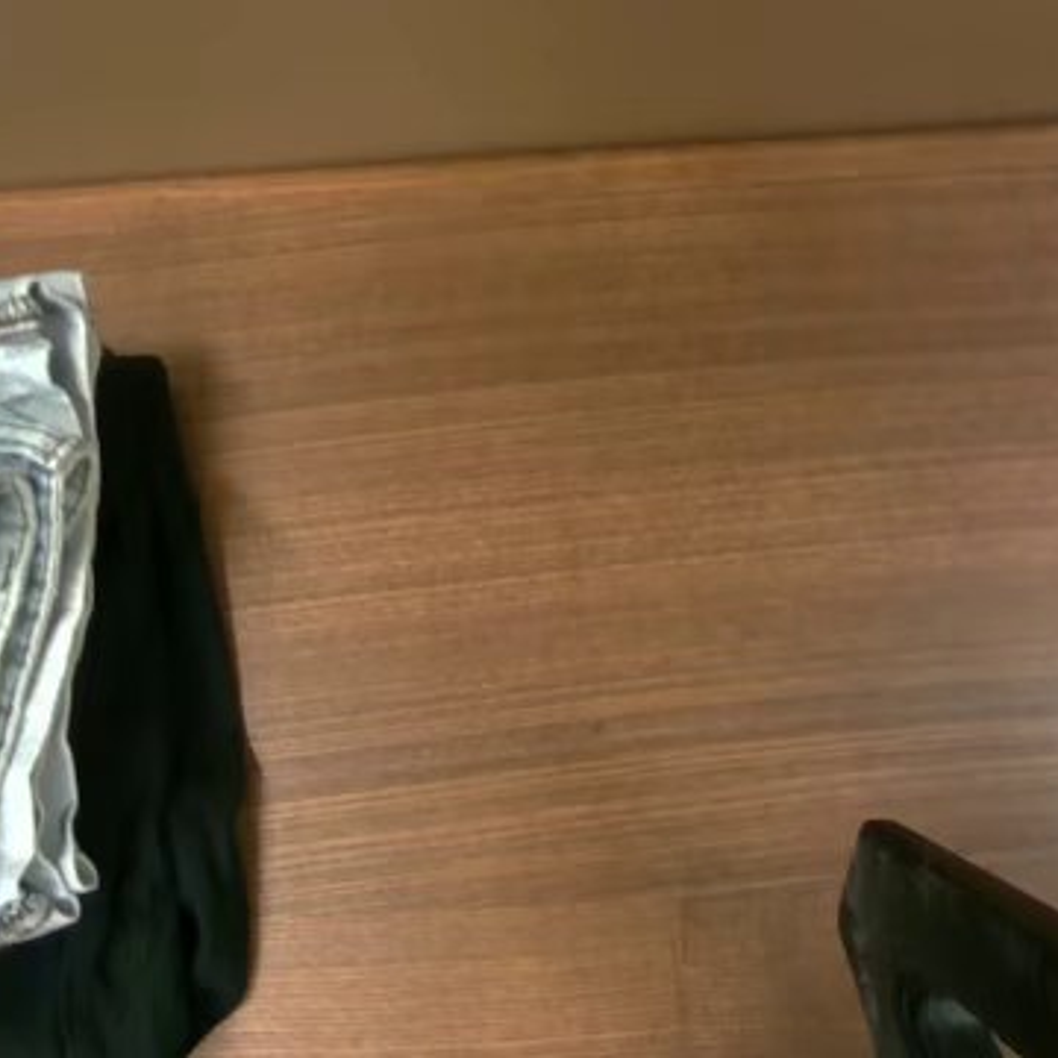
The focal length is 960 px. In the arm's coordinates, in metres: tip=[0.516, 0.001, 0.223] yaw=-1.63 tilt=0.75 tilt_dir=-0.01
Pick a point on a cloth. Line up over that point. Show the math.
Cloth: pixel (116, 988)
Going straight down, the gripper lands at: (419, 836)
Offset right in the image ≈ -0.089 m
Offset up in the image ≈ -0.043 m
Image right, in the arm's axes = (cos(yaw), sin(yaw)) = (cos(-1.63), sin(-1.63)) = (-0.059, -0.998)
Image up, in the arm's axes = (-sin(yaw), cos(yaw)) = (0.998, -0.059)
Move = offset right × image right + offset up × image up = -0.089 × (-0.059, -0.998) + (-0.043) × (0.998, -0.059) = (-0.038, 0.091) m
Goal = tip + move = (0.516, 0.001) + (-0.038, 0.091) = (0.478, 0.092) m
Length of the move = √((-0.038)² + 0.091²) = 0.099 m
Lined up before the move (within 0.02 m)? 0.099 ≥ 0.02, so no
